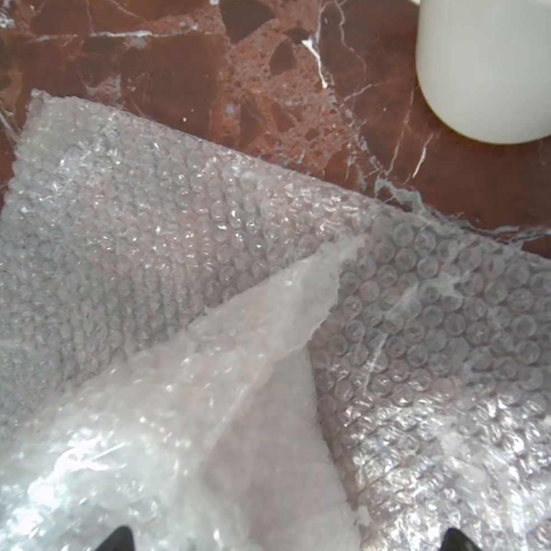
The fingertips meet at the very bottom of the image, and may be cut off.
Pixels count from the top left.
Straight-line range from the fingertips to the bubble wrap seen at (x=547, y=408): 0.138m.
